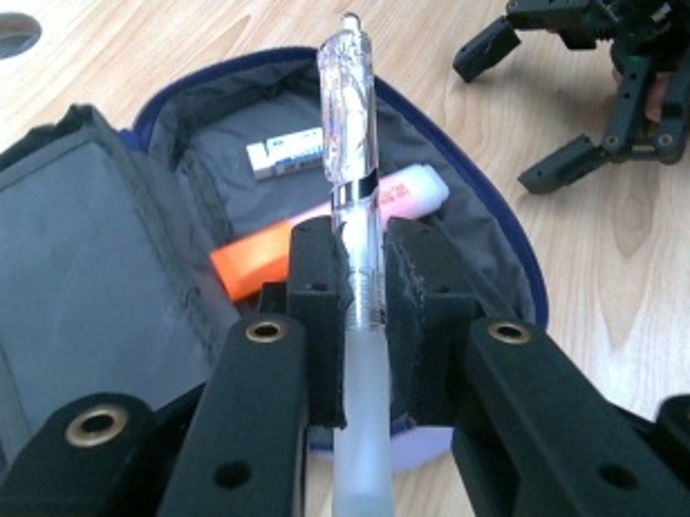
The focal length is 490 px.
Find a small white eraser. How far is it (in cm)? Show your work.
Position in the image: (285, 153)
Opposite edges: (283, 134), (291, 171)
Apparent span = √((291 − 283)² + (171 − 134)²) = 38 px
True span ≈ 2.1 cm
Depth = focal length × true span ÷ apparent span = 490 × 2.1 ÷ 38 = 27.1 cm
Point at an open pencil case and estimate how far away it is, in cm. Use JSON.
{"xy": [79, 267], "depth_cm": 20.5}
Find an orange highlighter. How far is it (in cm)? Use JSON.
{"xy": [254, 265], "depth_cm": 21.3}
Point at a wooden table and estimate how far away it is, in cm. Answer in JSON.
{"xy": [684, 289], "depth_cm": 25.3}
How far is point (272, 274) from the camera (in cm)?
21.5
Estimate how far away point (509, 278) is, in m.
0.226
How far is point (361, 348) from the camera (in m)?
0.093
